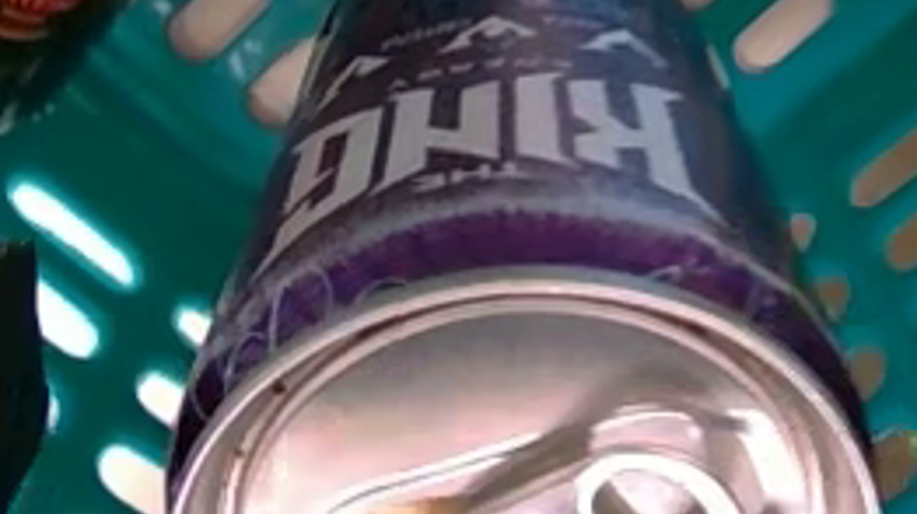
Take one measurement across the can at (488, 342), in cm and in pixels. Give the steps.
True size ~ 5.1 cm
Opposite edges: (251, 251), (871, 489)
Size in pixels = sqrt((871 - 251)**2 + (489 - 251)**2) = 664 px
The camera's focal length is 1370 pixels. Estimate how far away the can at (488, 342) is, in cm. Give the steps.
Distance = focal length * true size / size in pixels = 1370 * 5.1 / 664 = 10.5 cm
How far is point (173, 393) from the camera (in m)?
0.218
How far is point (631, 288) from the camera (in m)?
0.095
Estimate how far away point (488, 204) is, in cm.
10.0
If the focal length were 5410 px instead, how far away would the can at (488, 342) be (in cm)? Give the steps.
Distance = focal length * true size / size in pixels = 5410 * 5.1 / 664 = 41.6 cm
